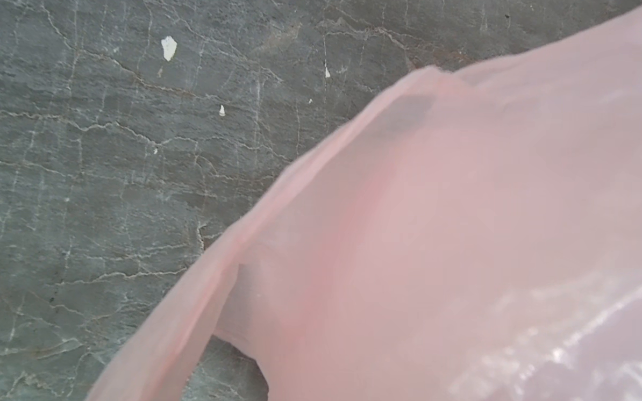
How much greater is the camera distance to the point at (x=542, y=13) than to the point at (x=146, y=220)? Along the optical axis, the point at (x=542, y=13) lies beyond the point at (x=146, y=220) by 6.9 cm.
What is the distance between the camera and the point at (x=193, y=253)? The point at (x=193, y=253) sits 15.2 cm from the camera.
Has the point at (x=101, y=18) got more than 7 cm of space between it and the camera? Yes.
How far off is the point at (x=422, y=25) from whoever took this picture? The range from the camera to the point at (x=422, y=25) is 19.9 cm.
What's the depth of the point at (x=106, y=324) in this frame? The photo places the point at (x=106, y=324) at a depth of 14.0 cm.
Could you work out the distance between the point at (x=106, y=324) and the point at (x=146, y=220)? The segment joining the point at (x=106, y=324) and the point at (x=146, y=220) has a length of 4.1 cm.
